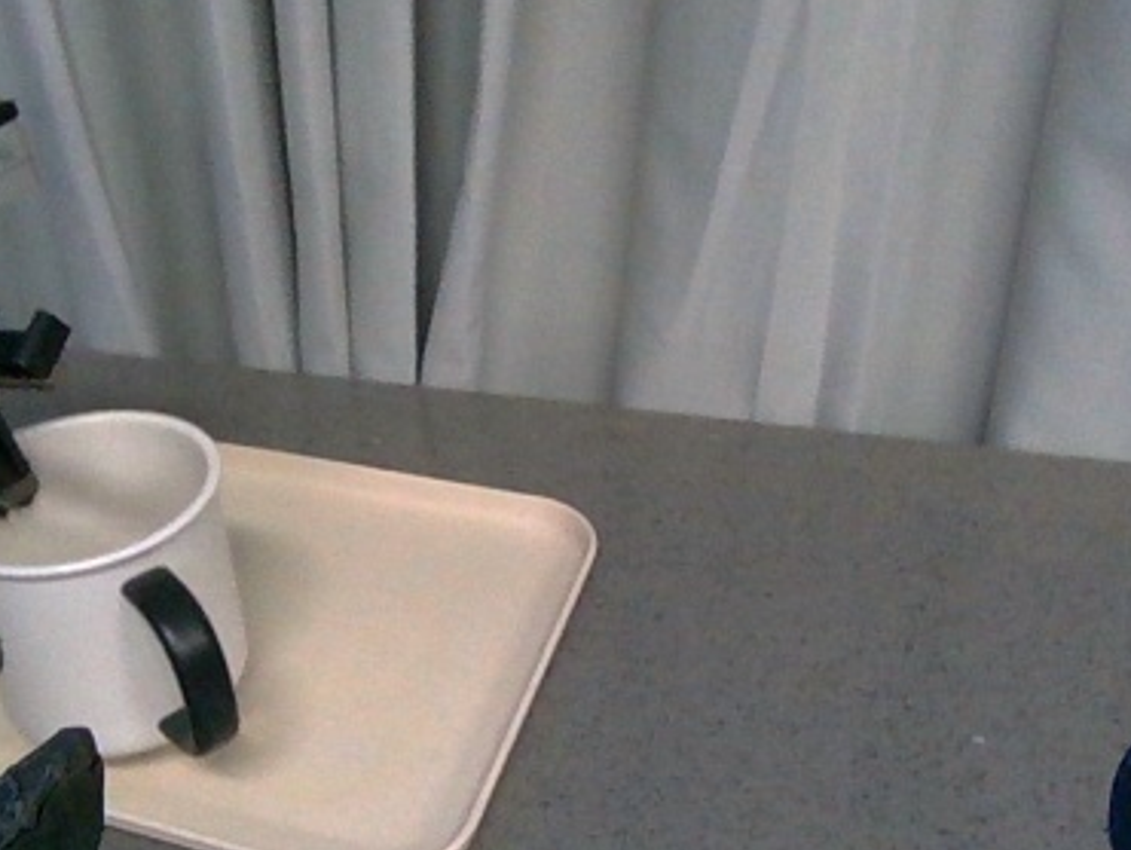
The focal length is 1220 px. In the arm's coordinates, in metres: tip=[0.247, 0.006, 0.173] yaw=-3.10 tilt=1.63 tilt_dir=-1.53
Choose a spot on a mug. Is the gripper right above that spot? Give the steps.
Mug: at (96, 591)
Where the gripper would land: below the picture
Gap right in the picture: about -0.135 m
Gap up in the picture: about 0.233 m
Picture right, in the arm's axes = (cos(yaw), sin(yaw)) = (cos(-3.10), sin(-3.10)) = (-0.999, -0.042)
Picture up, in the arm's axes = (-sin(yaw), cos(yaw)) = (0.042, -0.999)
Move = gap right * picture right + gap up * picture up = -0.135 * (-0.999, -0.042) + 0.233 * (0.042, -0.999) = (0.145, -0.227) m
Target = tip + move = (0.247, 0.006) + (0.145, -0.227) = (0.392, -0.221) m
Distance to move = sqrt(0.145^2 + (-0.227)^2) = 0.269 m
Lined up (within 0.02 m)? 0.269 >= 0.02, so no
